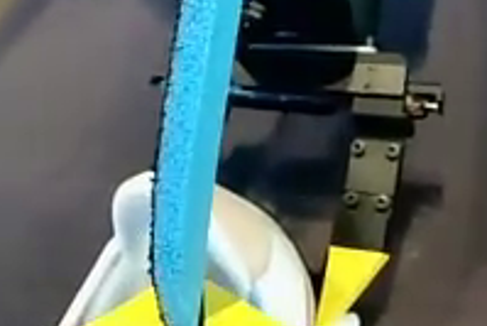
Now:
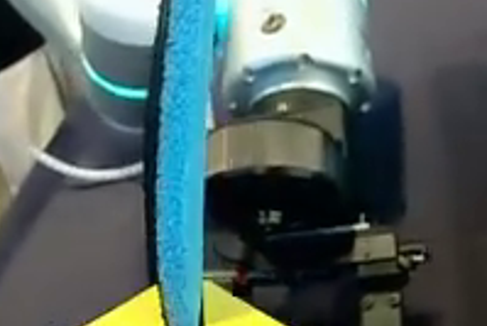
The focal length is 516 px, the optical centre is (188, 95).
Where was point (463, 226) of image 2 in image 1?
out of view
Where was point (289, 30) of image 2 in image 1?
out of view
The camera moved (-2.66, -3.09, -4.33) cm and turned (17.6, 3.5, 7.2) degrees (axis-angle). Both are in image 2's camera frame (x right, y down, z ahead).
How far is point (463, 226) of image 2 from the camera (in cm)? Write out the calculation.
Same point in image 1: out of view, so can't triangulate
Depth by eye: about 30.5 cm
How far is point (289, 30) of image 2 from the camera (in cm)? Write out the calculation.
Same point in image 1: out of view, so can't triangulate
Depth by eye: about 29.4 cm
